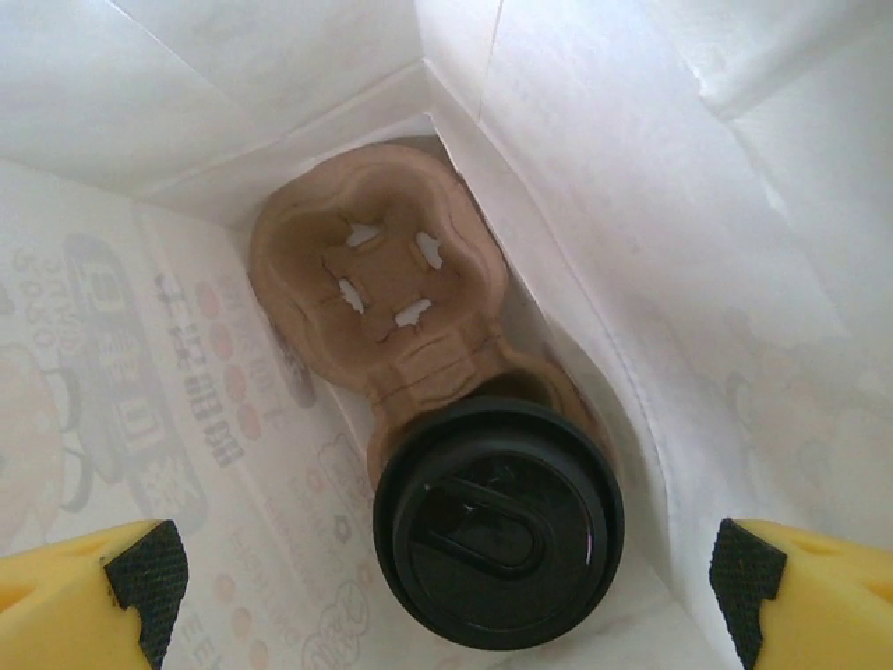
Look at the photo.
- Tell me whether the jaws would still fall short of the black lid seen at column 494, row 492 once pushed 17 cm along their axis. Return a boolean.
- False
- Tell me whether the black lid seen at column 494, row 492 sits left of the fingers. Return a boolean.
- False
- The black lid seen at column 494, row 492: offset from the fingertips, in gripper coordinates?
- Right 1.5 cm; down 5.0 cm; forward 7.2 cm
